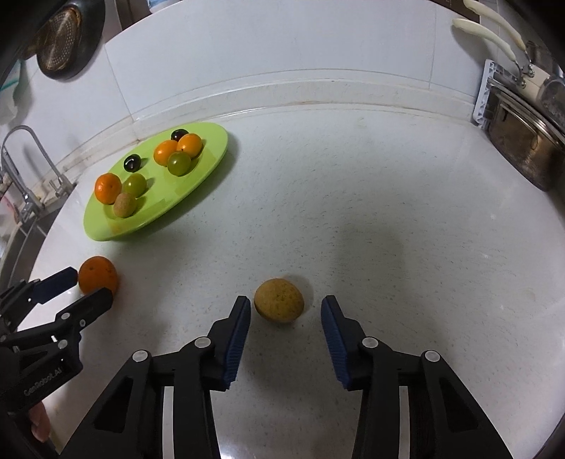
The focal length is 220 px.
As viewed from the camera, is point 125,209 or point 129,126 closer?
point 125,209

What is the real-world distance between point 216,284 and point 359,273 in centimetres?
9.6

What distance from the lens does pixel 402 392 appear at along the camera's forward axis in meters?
0.09

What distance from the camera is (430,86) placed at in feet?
0.84

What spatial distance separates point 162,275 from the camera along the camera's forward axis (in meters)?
0.15

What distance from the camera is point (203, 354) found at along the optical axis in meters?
0.07

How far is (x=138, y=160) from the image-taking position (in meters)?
0.24

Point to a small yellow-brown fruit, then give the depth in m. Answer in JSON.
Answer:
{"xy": [279, 300], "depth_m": 0.110}

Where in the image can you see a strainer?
(58, 42)

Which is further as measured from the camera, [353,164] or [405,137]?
[405,137]

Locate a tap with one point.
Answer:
[45,145]

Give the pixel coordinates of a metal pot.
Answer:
(523, 148)

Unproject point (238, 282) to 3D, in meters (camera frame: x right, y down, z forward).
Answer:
(-0.032, 0.027, 0.142)

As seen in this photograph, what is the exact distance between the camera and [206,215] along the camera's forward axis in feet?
0.59

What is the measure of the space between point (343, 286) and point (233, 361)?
8.4 centimetres

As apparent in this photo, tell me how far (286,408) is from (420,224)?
163mm

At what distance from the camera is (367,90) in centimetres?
28.3

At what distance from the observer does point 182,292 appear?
14.1 centimetres

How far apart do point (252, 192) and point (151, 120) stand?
1.030 ft

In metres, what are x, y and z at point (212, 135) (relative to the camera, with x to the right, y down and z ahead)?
(-0.093, -0.135, 0.239)

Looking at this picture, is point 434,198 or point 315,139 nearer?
point 434,198
